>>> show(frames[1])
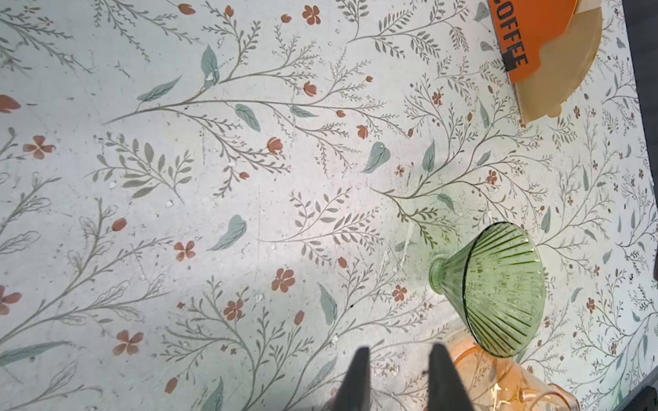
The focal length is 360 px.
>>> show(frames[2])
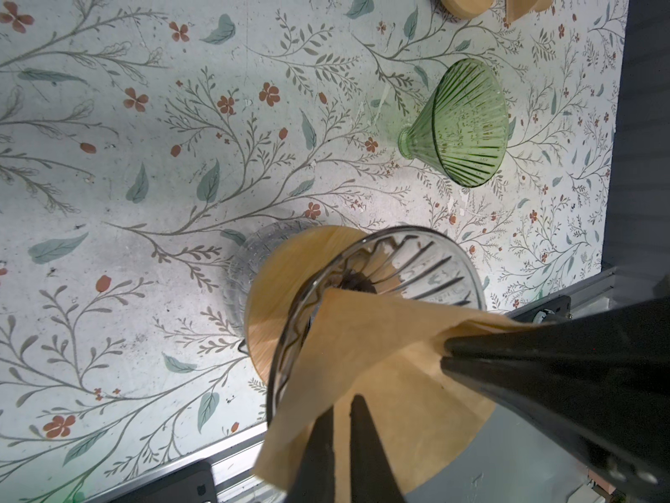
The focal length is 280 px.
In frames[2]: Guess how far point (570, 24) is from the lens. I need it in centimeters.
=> roughly 40.6cm
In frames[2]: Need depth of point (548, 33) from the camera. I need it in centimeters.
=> roughly 38.7cm
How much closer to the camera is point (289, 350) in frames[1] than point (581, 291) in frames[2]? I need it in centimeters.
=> 25.4cm
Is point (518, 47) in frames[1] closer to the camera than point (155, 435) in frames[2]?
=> no
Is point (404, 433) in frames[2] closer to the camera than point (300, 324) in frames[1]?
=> yes
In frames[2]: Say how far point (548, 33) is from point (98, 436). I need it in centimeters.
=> roughly 65.4cm
